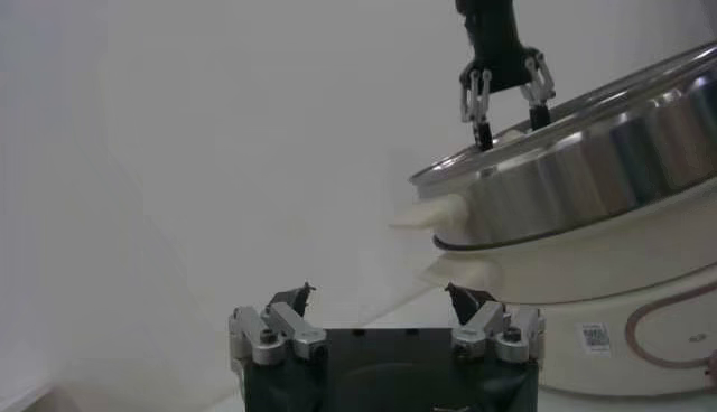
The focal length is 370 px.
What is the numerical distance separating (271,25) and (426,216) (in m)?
0.47

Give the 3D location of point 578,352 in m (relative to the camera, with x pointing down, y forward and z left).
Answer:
(0.103, 0.262, -0.156)

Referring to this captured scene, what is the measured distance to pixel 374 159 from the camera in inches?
25.63

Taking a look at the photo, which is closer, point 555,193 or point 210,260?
point 555,193

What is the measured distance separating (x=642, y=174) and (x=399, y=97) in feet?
1.55

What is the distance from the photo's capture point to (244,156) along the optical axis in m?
0.60

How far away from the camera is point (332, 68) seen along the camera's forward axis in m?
0.62

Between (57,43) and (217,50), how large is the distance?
222mm

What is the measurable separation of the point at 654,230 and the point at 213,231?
0.57 meters

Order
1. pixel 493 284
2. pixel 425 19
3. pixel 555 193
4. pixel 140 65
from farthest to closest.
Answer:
pixel 425 19
pixel 140 65
pixel 493 284
pixel 555 193

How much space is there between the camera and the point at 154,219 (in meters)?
0.58

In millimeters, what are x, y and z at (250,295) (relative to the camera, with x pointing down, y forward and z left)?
(149, 626, 187)

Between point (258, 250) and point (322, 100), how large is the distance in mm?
276

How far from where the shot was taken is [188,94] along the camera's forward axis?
1.901 feet

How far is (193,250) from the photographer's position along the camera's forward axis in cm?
60.1

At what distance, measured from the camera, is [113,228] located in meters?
0.57

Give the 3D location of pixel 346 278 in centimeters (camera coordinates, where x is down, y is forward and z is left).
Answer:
(12.5, 65.5, 2.4)

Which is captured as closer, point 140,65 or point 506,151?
point 506,151

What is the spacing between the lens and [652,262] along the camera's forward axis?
0.765ft

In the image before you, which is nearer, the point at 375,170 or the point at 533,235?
the point at 533,235

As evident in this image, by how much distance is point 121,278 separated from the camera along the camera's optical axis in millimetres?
582

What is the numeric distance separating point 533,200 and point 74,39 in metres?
0.66

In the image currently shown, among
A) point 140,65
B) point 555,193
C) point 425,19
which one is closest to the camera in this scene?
point 555,193
